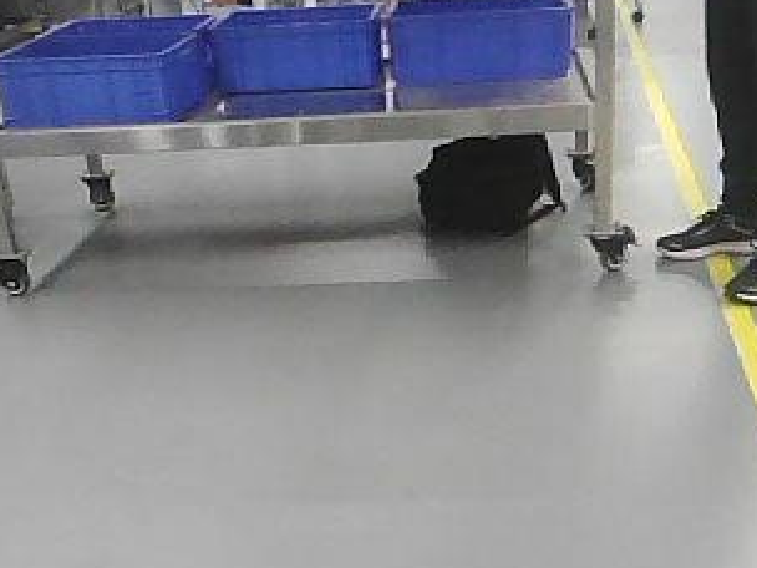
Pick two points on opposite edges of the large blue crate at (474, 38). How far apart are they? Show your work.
Real size ≈ 41.6 cm
Endpoints: (392, 42), (571, 34)
Size in pixels = sqrt((571 - 392)^2 + (42 - 34)^2) = 179 px
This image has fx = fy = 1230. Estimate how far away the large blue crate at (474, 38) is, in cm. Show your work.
Depth = focal length * real size / size in pixels = 1230 * 41.6 / 179 = 285.9 cm
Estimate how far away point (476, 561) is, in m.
1.746
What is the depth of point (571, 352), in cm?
236.5
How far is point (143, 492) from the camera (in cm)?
197.7
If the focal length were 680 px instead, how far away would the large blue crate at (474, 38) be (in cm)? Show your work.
Depth = focal length * real size / size in pixels = 680 * 41.6 / 179 = 158.0 cm
